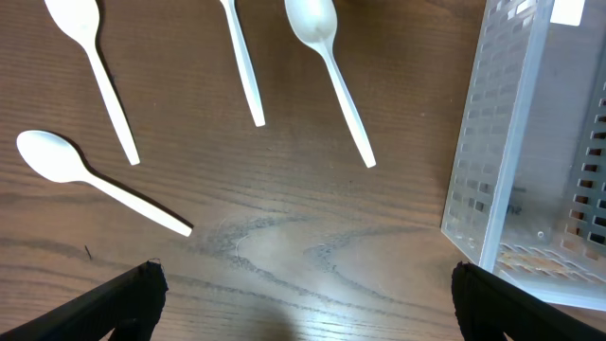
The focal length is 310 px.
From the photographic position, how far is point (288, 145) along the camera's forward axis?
10.44 inches

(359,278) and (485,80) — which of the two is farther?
(359,278)

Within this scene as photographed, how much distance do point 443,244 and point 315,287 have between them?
122 mm

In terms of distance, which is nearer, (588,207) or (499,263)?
(499,263)

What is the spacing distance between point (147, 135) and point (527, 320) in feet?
0.911

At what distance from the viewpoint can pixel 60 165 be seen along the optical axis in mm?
265

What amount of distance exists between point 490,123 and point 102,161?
1.018 feet

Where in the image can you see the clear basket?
(512, 142)

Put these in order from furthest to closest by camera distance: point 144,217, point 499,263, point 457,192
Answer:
point 144,217, point 457,192, point 499,263

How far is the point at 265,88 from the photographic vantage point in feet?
0.852

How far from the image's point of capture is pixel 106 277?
0.913 ft

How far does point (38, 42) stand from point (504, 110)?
0.361 m

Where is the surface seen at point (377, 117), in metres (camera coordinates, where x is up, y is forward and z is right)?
(0.046, 0.263, 0.062)

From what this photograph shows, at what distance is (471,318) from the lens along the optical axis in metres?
0.085

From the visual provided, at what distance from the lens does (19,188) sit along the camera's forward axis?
26.8cm

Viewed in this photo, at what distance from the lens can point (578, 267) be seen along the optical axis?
0.236m

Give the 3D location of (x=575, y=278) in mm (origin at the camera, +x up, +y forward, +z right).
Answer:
(-76, 218, 193)

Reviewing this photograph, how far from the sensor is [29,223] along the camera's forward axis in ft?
0.892
